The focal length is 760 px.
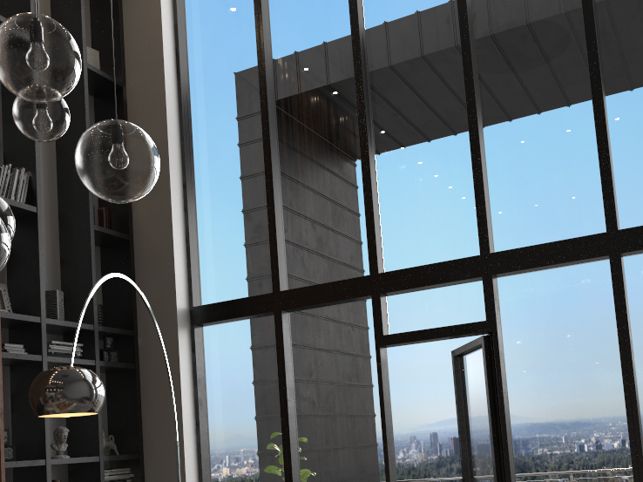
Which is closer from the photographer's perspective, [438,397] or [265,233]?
[265,233]

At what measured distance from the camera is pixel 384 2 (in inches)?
246

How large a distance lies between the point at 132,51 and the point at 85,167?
513cm

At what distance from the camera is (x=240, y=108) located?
22.1 feet

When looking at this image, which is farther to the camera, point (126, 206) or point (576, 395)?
point (126, 206)

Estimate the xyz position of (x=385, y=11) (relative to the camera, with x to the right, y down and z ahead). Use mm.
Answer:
(504, -1734, 6232)

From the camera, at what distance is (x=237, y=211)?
21.5 ft

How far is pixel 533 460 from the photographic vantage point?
4933 mm

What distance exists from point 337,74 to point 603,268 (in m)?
2.63

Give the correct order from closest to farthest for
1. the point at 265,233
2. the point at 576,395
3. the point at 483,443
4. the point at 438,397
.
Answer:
the point at 576,395
the point at 483,443
the point at 265,233
the point at 438,397

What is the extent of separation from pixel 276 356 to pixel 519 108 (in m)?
2.56

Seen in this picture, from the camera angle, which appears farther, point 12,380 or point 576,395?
point 12,380

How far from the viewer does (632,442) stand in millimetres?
4566

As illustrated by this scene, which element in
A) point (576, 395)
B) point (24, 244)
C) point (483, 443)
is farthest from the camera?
point (24, 244)

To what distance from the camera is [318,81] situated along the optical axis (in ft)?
21.0

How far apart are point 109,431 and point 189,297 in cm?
132

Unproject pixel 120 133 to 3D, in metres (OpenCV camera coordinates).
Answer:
(-0.56, -0.29, 2.25)

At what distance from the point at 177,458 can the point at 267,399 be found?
111cm

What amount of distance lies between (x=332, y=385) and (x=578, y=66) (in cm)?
286

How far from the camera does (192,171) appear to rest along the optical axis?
6.86 meters

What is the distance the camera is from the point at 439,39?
5952 mm

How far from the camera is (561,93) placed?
5402mm

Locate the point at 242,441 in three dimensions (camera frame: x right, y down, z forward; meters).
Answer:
(-0.65, 1.62, 6.08)
